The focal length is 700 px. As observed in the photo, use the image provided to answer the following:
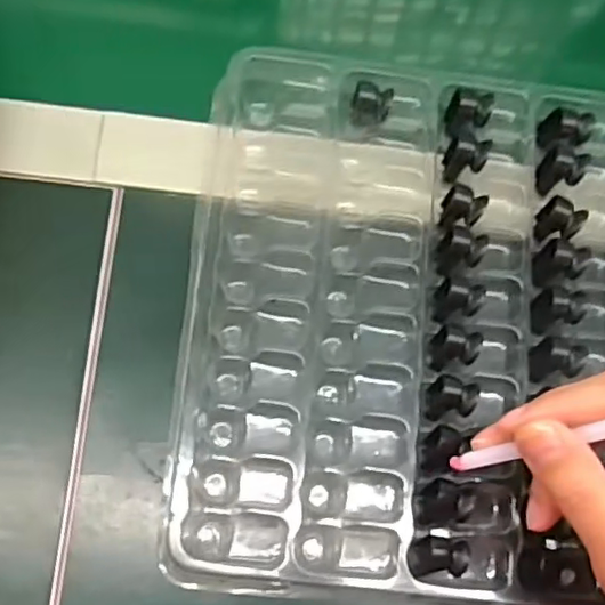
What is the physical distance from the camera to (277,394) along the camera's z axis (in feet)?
1.04

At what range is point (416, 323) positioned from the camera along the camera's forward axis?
1.090ft

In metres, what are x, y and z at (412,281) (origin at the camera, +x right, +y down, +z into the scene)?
(0.052, -0.007, 0.339)

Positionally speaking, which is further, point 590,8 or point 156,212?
point 590,8

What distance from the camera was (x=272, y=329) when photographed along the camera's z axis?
32.6 centimetres

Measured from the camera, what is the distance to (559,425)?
22.7 cm

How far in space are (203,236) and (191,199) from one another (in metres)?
0.02

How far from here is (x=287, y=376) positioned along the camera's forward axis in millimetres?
319

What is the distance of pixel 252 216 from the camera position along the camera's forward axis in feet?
1.16

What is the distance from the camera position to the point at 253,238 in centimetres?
34.7

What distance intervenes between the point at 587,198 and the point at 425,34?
0.29 metres

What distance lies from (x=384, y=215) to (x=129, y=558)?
20.0 cm

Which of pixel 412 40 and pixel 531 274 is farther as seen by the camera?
pixel 412 40

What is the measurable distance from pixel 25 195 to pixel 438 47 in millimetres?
391

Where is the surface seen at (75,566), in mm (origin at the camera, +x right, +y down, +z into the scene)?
(-103, 120, 297)

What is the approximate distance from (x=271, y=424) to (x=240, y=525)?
0.158 feet

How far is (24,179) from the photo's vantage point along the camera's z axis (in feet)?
1.20

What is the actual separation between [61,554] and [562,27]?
1.837 ft

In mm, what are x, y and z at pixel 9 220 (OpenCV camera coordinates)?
(-146, -37, 361)

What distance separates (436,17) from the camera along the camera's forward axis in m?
0.60

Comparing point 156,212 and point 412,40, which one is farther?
point 412,40
